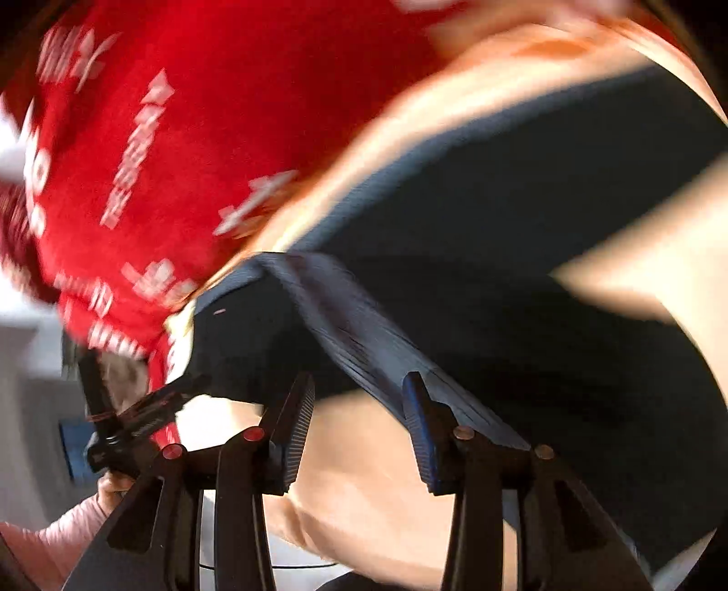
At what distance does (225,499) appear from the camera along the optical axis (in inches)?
2.01

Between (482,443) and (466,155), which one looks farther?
(466,155)

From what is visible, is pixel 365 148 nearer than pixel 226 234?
Yes

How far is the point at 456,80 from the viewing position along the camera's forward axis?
18.3 centimetres

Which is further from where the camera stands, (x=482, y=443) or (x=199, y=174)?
(x=199, y=174)

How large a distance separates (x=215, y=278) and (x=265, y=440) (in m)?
0.474

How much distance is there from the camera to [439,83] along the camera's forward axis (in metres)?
0.192

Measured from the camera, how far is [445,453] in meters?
0.073

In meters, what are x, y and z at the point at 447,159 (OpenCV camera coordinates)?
(0.074, -0.123, 0.200)

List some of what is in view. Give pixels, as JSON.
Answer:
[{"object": "pants", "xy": [501, 282]}, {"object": "ribbed waistband", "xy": [355, 346]}, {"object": "pink sleeve", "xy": [55, 537]}]

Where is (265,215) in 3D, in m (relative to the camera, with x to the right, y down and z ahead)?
(-0.124, -0.126, 0.353)

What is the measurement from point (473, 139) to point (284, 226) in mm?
246

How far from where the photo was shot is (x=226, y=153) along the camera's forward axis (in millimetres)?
264

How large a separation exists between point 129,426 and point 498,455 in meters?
0.276

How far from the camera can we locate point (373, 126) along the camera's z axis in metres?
0.248

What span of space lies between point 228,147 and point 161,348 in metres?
0.844

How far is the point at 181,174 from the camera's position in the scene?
0.938 feet

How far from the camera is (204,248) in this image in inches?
15.66
